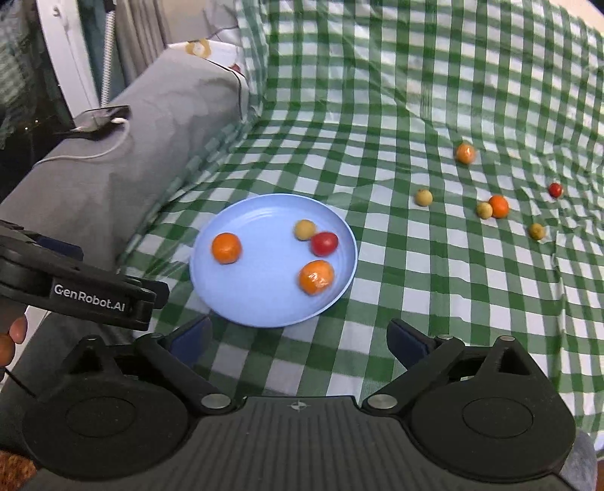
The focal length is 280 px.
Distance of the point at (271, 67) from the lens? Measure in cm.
55.1 centimetres from the camera.
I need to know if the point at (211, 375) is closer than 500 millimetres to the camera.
Yep.
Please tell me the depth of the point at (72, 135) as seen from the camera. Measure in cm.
I'd say 29.8 centimetres.
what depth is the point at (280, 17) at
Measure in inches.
18.9 inches, roughly.
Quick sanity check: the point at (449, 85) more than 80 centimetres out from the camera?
Nope.
